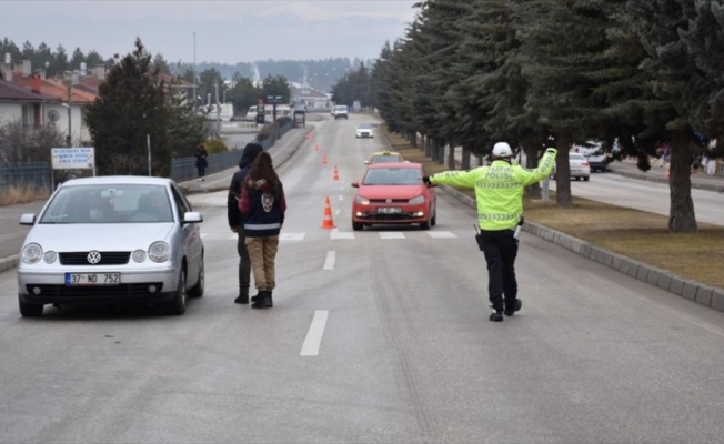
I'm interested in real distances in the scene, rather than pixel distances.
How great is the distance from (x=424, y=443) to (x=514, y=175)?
623 centimetres

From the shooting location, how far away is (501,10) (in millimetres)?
36156

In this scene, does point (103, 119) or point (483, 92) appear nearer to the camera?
point (483, 92)

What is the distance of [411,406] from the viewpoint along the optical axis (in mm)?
8164

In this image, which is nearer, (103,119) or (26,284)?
(26,284)

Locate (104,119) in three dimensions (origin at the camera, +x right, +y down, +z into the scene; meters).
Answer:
(-10.11, -4.04, 46.84)

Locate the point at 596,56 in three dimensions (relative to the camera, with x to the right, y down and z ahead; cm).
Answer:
(460, -325, 2331)

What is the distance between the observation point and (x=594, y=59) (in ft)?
76.6

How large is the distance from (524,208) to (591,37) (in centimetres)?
1156

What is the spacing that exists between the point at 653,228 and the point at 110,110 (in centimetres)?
2688

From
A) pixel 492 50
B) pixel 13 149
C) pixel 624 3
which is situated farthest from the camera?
pixel 13 149

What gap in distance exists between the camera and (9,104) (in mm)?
66438

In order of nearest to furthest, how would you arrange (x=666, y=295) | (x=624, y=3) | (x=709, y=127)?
(x=666, y=295) < (x=709, y=127) < (x=624, y=3)

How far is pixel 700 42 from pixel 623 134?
8218mm

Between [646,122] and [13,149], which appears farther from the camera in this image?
[13,149]

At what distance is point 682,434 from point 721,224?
24.5 metres

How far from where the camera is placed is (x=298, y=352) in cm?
1055

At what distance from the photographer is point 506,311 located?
1309 centimetres

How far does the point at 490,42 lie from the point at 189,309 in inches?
994

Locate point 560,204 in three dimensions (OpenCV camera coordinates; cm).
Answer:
(582, -51, 3497)

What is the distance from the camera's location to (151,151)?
155 feet

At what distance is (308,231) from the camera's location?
1115 inches

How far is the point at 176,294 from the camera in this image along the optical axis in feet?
42.3
